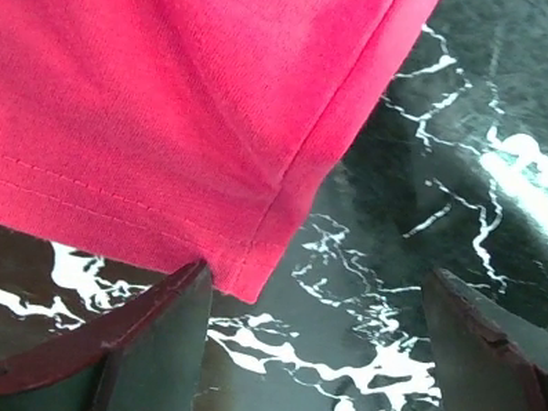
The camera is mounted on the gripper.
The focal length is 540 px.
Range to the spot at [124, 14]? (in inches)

4.3 in.

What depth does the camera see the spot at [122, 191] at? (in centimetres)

About 13.6 cm from the camera.

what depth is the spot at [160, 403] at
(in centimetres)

10.7 cm, roughly.

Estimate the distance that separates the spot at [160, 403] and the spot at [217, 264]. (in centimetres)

About 4.6 cm apart.

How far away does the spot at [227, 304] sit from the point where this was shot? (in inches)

It's roughly 6.6 in from the lens.

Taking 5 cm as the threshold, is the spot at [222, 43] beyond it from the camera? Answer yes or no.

yes

